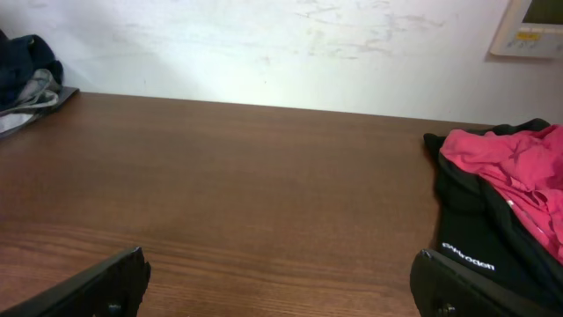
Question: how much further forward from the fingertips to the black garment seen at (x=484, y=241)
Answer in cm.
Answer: The black garment seen at (x=484, y=241): 18.0 centimetres.

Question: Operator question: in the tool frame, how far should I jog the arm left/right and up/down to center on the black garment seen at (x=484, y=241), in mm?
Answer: You'd move 230 millimetres right and 147 millimetres down.

